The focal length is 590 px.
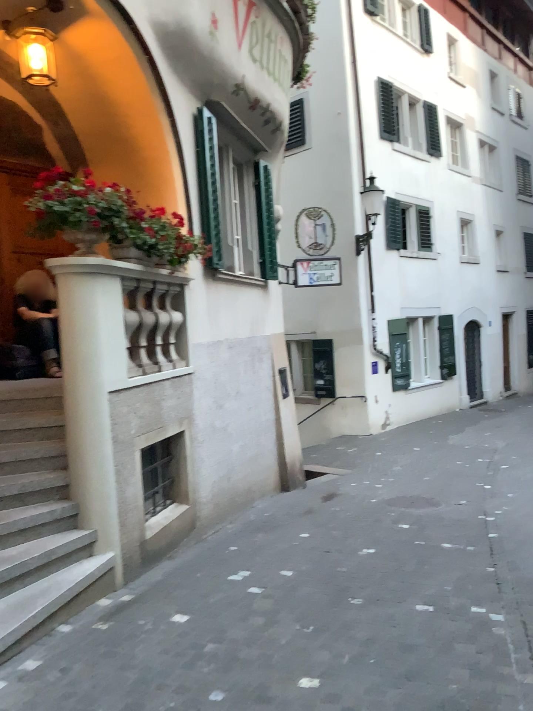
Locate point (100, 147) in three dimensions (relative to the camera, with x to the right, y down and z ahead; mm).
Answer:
(-1154, -1398, 4137)

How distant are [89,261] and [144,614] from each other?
7.48 ft

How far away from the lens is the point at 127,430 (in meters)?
4.36

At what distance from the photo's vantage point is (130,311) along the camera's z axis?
4.75m

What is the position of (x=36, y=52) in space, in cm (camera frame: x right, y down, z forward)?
(-160, -205, 413)

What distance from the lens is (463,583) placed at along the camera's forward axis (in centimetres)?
411

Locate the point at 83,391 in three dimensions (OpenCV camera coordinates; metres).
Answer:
(-1.25, 0.30, 4.06)

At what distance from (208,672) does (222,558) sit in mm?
1776

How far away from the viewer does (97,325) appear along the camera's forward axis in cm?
403

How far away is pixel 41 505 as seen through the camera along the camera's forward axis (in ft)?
12.8

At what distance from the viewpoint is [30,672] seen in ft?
9.46

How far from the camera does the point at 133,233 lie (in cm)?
439

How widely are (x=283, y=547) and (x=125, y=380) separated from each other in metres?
1.94

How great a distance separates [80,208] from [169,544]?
271 cm

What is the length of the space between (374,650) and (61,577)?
1.88 m

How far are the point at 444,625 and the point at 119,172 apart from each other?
11.7ft

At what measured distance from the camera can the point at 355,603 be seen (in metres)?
3.76

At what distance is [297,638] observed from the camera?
10.6 ft
